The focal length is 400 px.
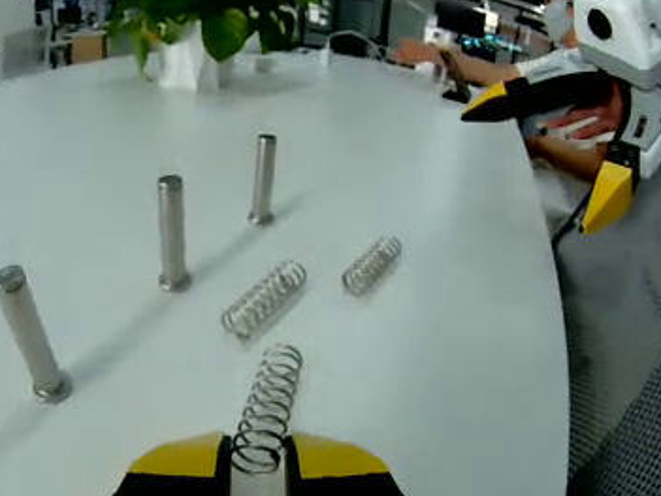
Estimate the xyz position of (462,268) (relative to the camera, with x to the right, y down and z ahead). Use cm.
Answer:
(9.0, 1.3, 26.0)

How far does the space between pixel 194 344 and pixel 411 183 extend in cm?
27.2

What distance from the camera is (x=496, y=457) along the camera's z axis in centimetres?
14.1

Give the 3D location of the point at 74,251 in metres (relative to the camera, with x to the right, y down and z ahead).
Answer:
(-0.148, 0.001, 0.198)

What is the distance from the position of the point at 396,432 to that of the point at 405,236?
0.531 ft

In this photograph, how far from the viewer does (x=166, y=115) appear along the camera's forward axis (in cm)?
45.9

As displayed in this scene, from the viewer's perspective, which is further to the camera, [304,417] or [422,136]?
[422,136]

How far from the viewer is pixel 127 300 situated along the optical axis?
0.576ft

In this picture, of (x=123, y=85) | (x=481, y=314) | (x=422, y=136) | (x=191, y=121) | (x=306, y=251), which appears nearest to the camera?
(x=481, y=314)

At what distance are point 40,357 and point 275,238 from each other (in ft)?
0.53

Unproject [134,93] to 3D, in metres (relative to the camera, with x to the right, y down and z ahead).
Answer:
(-0.314, -0.264, 0.572)

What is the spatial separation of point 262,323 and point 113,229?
12.3 cm

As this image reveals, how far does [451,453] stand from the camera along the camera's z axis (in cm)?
14.0

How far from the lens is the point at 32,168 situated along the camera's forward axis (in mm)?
284

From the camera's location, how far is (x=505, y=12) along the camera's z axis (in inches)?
179.05

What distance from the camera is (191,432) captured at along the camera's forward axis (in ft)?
0.42

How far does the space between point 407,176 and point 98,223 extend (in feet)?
0.94

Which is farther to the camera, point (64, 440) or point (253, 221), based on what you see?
point (253, 221)

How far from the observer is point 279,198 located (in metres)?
0.30

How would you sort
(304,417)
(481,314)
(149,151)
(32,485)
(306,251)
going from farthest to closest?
(149,151) > (306,251) > (481,314) > (304,417) > (32,485)

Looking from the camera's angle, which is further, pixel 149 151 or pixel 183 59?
pixel 183 59

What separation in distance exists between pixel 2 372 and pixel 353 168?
0.33 meters

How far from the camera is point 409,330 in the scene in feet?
0.65
